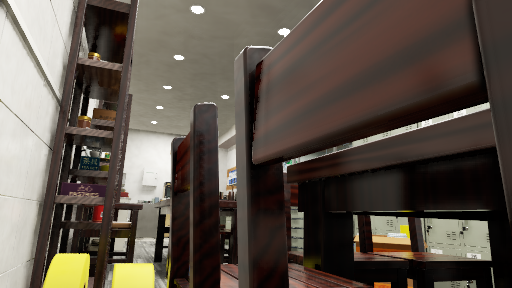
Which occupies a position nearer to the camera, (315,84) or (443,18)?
(443,18)

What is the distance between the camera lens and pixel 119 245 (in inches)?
208.16

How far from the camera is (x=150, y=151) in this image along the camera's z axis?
29.630ft

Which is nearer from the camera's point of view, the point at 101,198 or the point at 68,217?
the point at 101,198

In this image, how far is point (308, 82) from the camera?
1.025 feet

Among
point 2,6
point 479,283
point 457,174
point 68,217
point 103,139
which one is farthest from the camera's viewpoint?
point 68,217

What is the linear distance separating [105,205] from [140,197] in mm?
7215

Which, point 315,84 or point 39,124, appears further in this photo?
point 39,124

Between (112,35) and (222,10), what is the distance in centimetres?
158.5

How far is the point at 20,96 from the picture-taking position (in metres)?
1.308

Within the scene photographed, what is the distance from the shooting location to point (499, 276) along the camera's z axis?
1400 millimetres

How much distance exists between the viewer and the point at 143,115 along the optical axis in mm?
7756

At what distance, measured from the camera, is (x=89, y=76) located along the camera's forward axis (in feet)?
7.229

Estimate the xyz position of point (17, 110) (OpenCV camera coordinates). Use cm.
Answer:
(-91.1, -12.8, 129.3)

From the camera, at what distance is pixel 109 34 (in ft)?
8.044

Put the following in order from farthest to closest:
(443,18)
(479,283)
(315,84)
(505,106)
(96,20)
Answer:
1. (96,20)
2. (479,283)
3. (315,84)
4. (443,18)
5. (505,106)

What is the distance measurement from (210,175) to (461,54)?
54.2cm

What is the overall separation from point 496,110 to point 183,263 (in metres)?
0.907

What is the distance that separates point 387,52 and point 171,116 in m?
7.818

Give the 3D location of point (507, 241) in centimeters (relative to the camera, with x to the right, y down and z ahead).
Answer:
(103.0, 39.9, 138.6)

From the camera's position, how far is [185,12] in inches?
149.11

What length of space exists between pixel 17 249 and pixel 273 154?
165.3 centimetres

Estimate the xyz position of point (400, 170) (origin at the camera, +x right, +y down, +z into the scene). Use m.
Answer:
(0.333, 0.061, 0.780)
